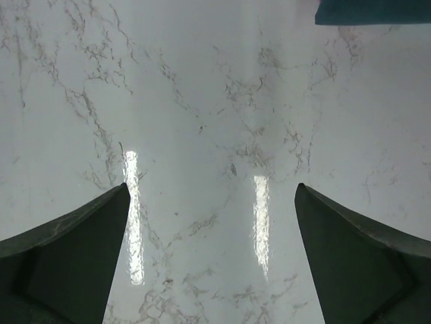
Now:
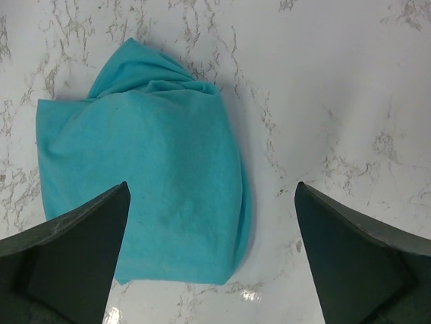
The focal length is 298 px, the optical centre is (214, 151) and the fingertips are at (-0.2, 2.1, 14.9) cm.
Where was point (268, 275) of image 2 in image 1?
[218, 205]
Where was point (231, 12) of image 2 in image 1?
out of view
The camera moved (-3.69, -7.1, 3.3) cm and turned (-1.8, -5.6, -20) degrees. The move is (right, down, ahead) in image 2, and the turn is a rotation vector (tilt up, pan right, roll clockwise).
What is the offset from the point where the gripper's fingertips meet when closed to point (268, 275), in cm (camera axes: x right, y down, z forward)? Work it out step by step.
In image 1: (218, 205)
Lens distortion: small
Corrected for the turn = (218, 205) rotated by (1.8, 5.6, 20) degrees = (229, 199)
Shift in y = 199 - 275 = -76 px
Pixels from centre = 199 - 151 = 48 px
Depth = (focal length * move down - pixels from centre * move ahead) / shift = (298 * (-7.1) - 48 * 3.3) / (-76) = (-2115.8 - 158.4) / (-76) = -2274.2 / (-76) = 29.9 cm
Right of the camera = (x - centre x) * depth / focal length = (268 - 214) * 29.9 / 298 = 5.4 cm
Down from the camera = (y - centre y) * depth / focal length = (275 - 151) * 29.9 / 298 = 12.4 cm
Offset = (right, down, depth) - fingertips = (5.4, 12.4, 29.9) - (-0.2, 2.1, 14.9) = (5.6, 10.3, 15.0) cm
Between the fingers? no
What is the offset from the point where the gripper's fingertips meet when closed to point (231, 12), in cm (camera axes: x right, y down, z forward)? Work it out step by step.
In image 1: out of view, so can't triangulate
Estimated depth ~ 28.3 cm
Right of the camera = (x - centre x) * depth / focal length = (231 - 214) * 28.3 / 298 = 1.6 cm
Down from the camera = (y - centre y) * depth / focal length = (12 - 151) * 28.3 / 298 = -13.2 cm
Offset = (right, down, depth) - fingertips = (1.6, -13.2, 28.3) - (-0.2, 2.1, 14.9) = (1.8, -15.3, 13.4) cm
Between the fingers? no
